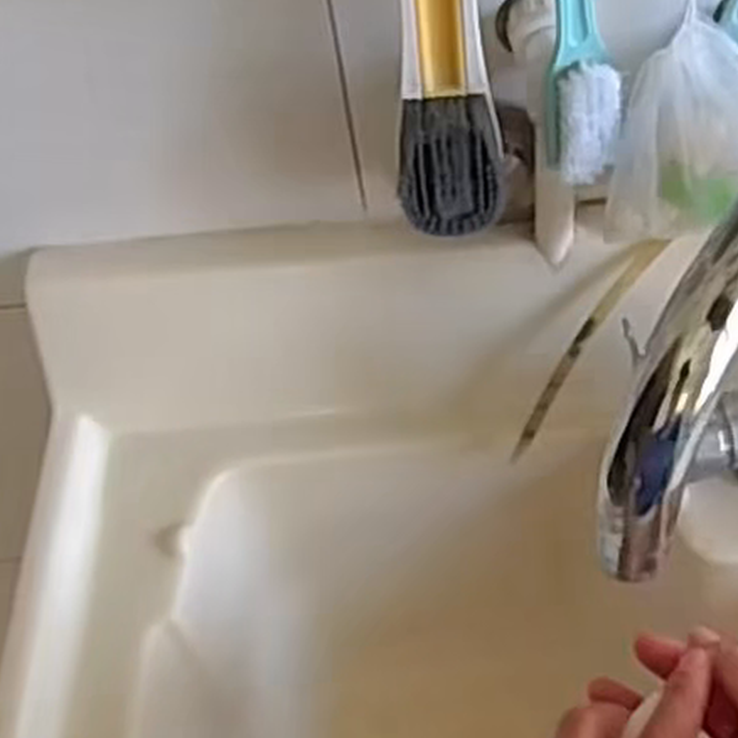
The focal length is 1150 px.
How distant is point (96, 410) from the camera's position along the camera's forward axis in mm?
671

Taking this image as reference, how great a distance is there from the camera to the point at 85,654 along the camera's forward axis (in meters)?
0.61

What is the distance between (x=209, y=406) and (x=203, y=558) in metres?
0.09

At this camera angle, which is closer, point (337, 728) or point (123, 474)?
point (123, 474)

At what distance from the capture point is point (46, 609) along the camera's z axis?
612mm

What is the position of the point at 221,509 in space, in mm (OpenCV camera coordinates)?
(-78, 74, 653)

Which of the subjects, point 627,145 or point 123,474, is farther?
point 123,474

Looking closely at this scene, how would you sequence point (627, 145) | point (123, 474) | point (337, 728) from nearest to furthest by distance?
point (627, 145) → point (123, 474) → point (337, 728)

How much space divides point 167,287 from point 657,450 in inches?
16.00

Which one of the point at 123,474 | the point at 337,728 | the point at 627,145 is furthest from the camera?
the point at 337,728

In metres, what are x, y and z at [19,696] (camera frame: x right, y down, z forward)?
(-0.159, 0.148, 0.583)

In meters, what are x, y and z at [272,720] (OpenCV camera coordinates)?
(-0.055, 0.206, 0.736)

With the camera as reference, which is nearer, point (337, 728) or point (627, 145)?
point (627, 145)

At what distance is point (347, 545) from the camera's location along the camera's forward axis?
0.76 m

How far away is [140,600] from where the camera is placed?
2.065 ft

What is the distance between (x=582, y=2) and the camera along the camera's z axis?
1.532 ft

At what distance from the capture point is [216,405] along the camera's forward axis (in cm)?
67.7

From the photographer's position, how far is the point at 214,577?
0.66 metres

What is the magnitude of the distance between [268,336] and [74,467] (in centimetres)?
12.3

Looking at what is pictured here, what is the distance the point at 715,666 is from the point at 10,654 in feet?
1.11

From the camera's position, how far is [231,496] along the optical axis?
65.8 cm

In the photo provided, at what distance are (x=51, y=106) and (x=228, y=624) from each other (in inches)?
11.83

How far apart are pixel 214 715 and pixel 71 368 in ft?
0.67
